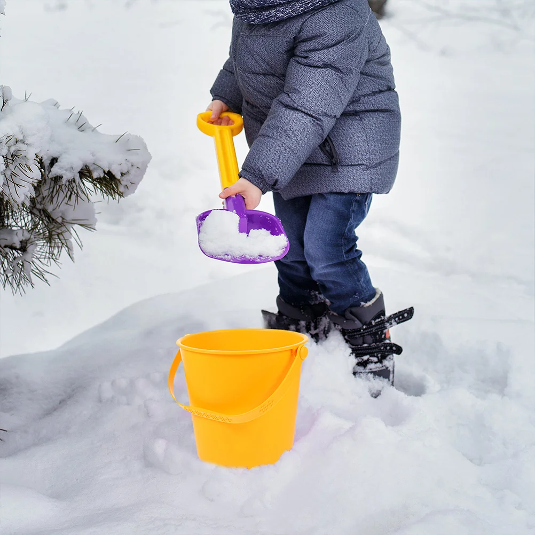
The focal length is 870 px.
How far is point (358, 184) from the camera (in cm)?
152.5
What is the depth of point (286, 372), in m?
1.316
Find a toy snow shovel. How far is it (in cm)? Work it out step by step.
Location: (236, 200)
Edge pixels: (210, 111), (257, 263)
Size in the image = sqrt((257 - 210)^2 + (263 - 111)^2) = 159 px
Physical size: about 25.7 cm
Distance from the camera = focal length * physical size / size in the image = 870 * 25.7 / 159 = 140.6 cm
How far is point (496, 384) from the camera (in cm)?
161.6
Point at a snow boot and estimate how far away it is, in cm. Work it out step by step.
Location: (371, 336)
Edge pixels: (365, 304), (379, 378)
Size in the image = sqrt((379 - 365)^2 + (378 - 304)^2) = 75 px
Physical size: about 13.9 cm
Distance from the camera = focal length * physical size / size in the image = 870 * 13.9 / 75 = 161.2 cm
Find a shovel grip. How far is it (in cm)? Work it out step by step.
Location: (223, 144)
Edge pixels: (210, 111), (232, 184)
Size in the image = sqrt((232 - 210)^2 + (184 - 111)^2) = 76 px
Physical size: about 13.0 cm
Distance from the camera = focal length * physical size / size in the image = 870 * 13.0 / 76 = 148.8 cm
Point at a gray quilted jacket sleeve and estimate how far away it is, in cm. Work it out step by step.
Location: (308, 95)
Edge pixels: (262, 191), (353, 10)
Size in the image = sqrt((353 - 262)^2 + (191 - 10)^2) = 203 px
Physical size: about 32.6 cm
Distance from the camera = focal length * physical size / size in the image = 870 * 32.6 / 203 = 139.7 cm
